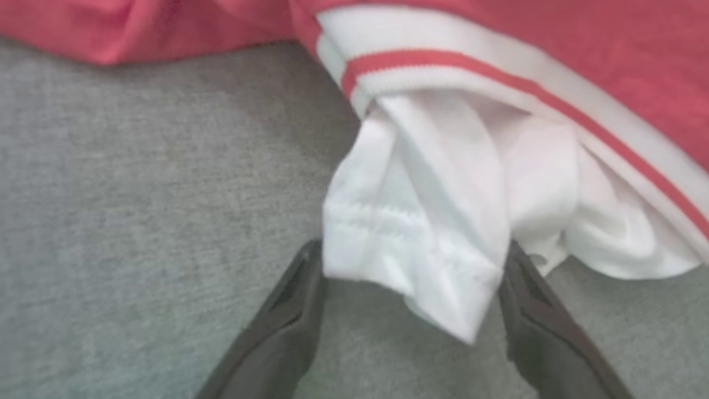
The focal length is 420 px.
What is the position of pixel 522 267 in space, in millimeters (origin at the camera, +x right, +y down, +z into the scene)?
(37, 15, 87)

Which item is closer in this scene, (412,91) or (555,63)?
(412,91)

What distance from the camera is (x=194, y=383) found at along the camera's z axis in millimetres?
85

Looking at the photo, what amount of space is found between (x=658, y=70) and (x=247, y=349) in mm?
127

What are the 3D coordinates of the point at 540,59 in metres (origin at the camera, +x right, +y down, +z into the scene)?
(0.050, -0.038, 0.109)

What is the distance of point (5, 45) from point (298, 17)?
2.81 inches

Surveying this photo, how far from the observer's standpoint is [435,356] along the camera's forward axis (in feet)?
0.34

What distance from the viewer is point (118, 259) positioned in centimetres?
9.2

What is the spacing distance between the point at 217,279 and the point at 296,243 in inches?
0.77

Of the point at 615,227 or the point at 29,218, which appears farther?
the point at 615,227

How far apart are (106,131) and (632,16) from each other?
0.453ft

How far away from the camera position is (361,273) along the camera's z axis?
0.290ft

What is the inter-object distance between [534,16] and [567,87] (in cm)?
2.2

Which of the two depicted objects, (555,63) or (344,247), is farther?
(555,63)

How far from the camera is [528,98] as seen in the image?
10.5 cm

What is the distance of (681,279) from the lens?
15.0cm

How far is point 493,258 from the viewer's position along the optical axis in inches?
3.19

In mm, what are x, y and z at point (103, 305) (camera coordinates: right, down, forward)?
(-49, 21, 87)

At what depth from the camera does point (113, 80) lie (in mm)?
111

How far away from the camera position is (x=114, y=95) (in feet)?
0.36

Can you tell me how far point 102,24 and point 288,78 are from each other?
0.05 metres
